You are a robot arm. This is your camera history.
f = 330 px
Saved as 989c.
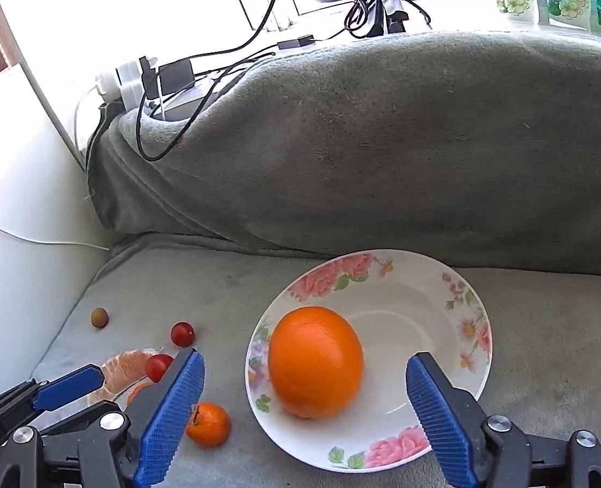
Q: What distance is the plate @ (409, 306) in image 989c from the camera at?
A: It's 25.1 cm away.
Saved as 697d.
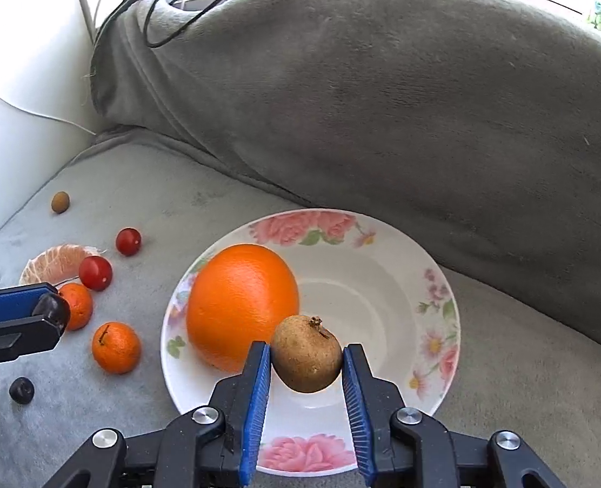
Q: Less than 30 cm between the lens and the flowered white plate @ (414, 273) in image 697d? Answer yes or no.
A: yes
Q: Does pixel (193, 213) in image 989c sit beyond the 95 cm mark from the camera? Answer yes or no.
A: no
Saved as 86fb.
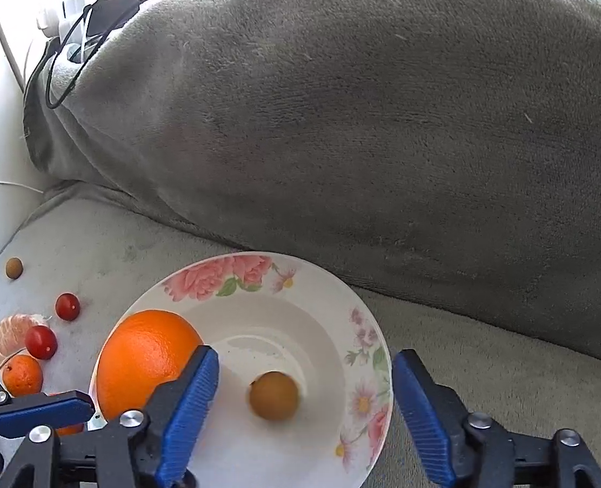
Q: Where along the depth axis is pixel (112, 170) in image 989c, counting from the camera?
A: Maybe 41.2 cm.
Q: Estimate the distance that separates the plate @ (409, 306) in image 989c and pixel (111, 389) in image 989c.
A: Straight line: 31.1 cm.
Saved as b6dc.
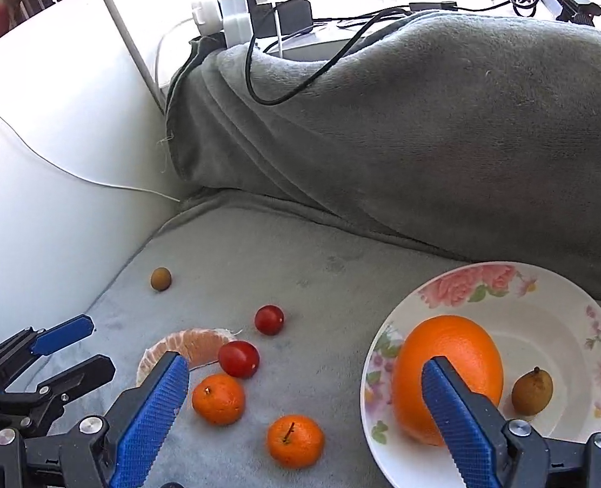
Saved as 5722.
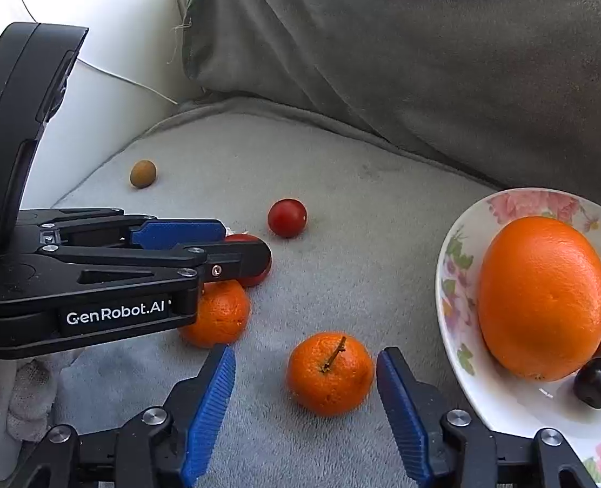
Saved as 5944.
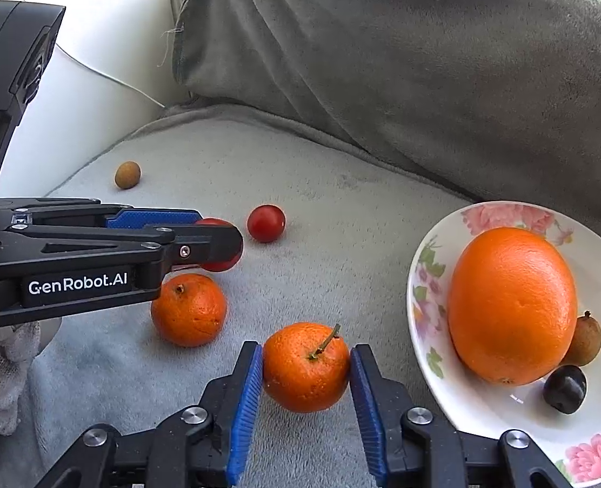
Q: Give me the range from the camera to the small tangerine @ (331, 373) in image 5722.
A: 12.2 cm.
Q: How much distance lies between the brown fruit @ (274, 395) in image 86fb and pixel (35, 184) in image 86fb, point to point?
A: roughly 50.9 cm
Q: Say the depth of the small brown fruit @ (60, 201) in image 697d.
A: I'd estimate 33.7 cm.
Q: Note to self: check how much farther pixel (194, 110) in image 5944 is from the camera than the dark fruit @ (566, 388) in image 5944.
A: My estimate is 27.3 cm.
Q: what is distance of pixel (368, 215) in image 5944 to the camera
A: Around 23.5 cm.
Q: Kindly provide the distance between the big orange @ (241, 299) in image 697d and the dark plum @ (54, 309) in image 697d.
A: I get 9.9 cm.
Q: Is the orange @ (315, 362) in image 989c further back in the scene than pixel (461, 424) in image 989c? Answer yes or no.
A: yes
